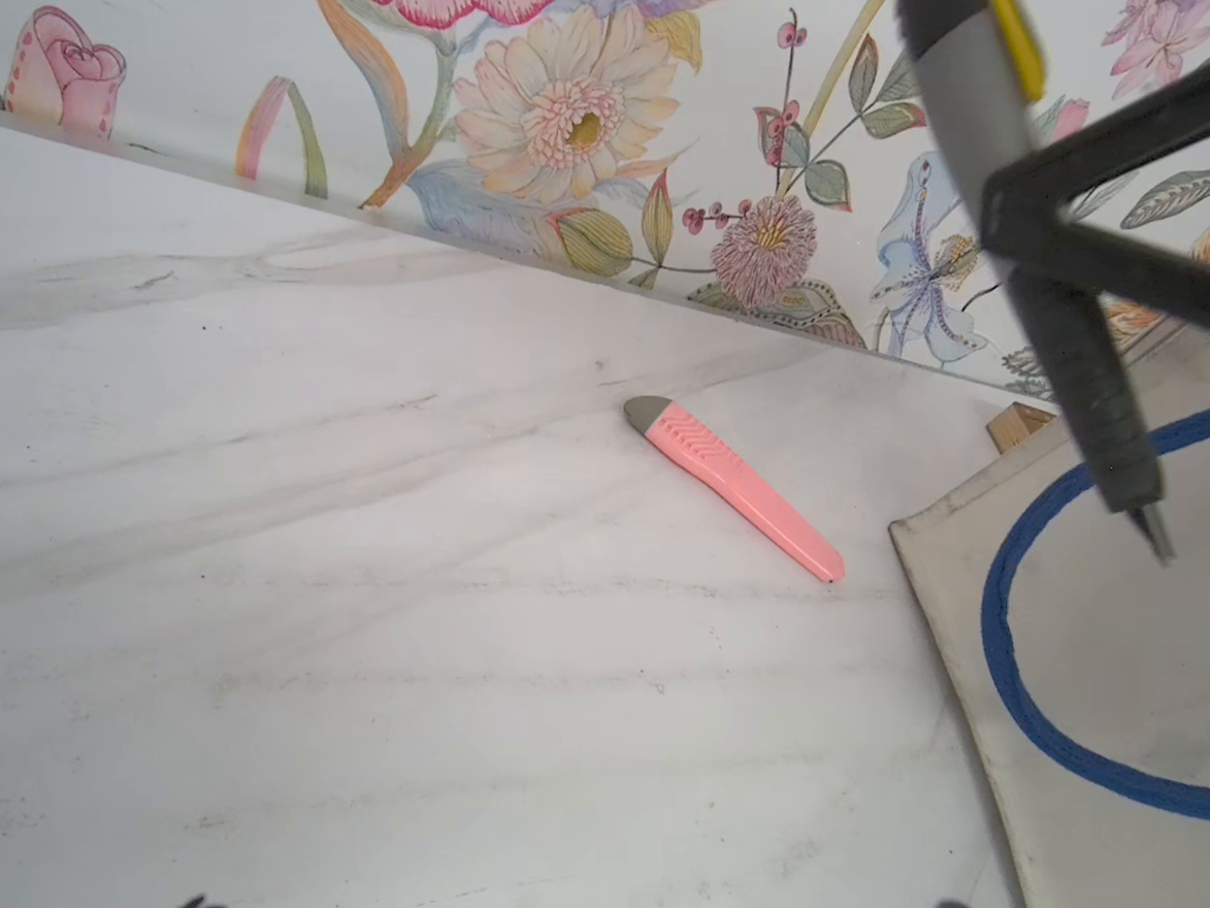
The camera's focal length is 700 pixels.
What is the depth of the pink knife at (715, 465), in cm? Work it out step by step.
Actual size: about 15.5 cm
Edges: (634, 398), (843, 572)
Size in pixels = sqrt((843 - 634)^2 + (572 - 398)^2) = 272 px
Distance = focal length * actual size / size in pixels = 700 * 15.5 / 272 = 39.9 cm
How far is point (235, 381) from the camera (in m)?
0.309
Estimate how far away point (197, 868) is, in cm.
21.3
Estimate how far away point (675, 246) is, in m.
0.519
